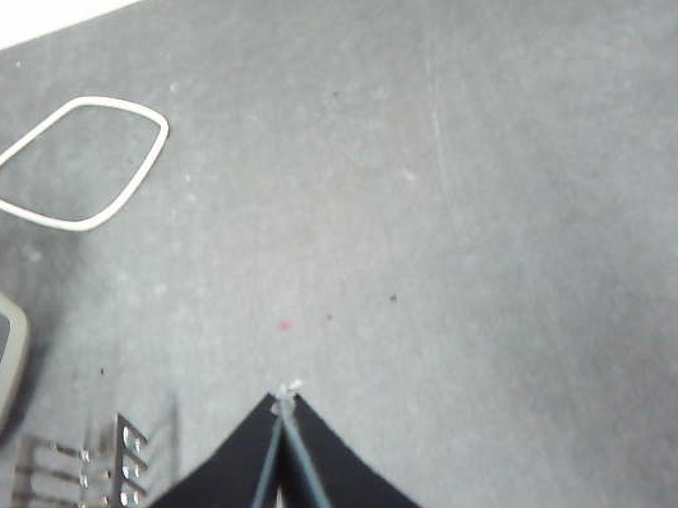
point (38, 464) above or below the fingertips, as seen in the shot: below
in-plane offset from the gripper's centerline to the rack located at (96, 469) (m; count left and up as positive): +0.147, -0.209
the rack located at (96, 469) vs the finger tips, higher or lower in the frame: lower
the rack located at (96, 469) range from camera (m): 0.436
